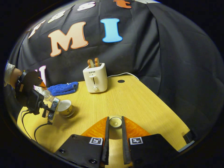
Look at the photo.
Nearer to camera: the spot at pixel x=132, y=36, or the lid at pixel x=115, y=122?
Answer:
the lid at pixel x=115, y=122
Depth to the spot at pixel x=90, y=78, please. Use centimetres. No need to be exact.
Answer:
about 41 centimetres
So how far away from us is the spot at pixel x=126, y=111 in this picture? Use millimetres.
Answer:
about 276 millimetres
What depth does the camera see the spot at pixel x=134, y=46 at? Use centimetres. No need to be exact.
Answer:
about 53 centimetres
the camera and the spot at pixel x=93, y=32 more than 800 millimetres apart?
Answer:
no
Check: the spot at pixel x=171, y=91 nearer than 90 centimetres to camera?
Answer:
yes
